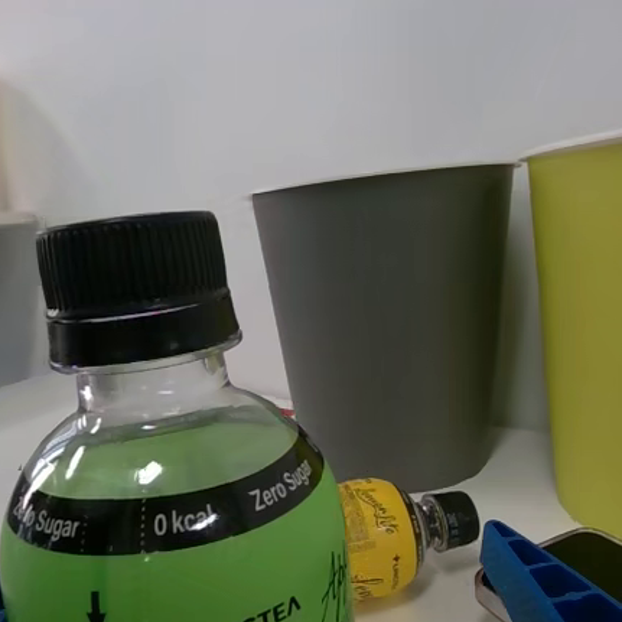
Hey, how wide's the gray bin @ [390, 313]? Answer in cm. 16.8 centimetres
What's the distance between the gray bin @ [390, 313] and the light green bin @ [588, 319]? Answer in cm. 11.9 centimetres
Tell me how far into the scene the green-label plastic bottle @ [189, 593] sits, measured from the camera. Answer in cm. 9.7 centimetres
Estimate depth: the yellow-label plastic bottle @ [378, 549]. Answer in cm. 28.9 centimetres
